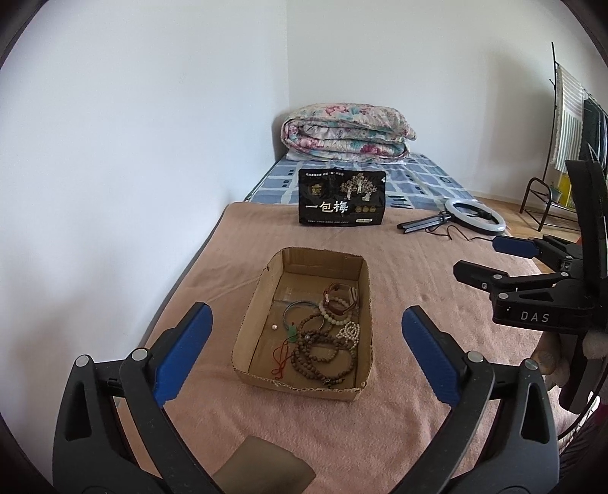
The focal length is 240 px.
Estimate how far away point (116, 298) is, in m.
0.286
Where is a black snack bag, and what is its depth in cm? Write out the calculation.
Location: (334, 196)
Edges: (298, 197), (385, 197)
Span in the image = 385 − 298 = 87 px
Actual span ≈ 23.3 cm
Distance = focal length × actual span ÷ span in the image = 240 × 23.3 ÷ 87 = 64.3 cm
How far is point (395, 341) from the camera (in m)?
0.335
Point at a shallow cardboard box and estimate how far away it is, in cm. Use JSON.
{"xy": [298, 273], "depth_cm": 46.9}
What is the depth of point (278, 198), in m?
0.821
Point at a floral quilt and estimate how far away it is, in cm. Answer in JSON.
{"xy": [353, 132], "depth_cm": 114.8}
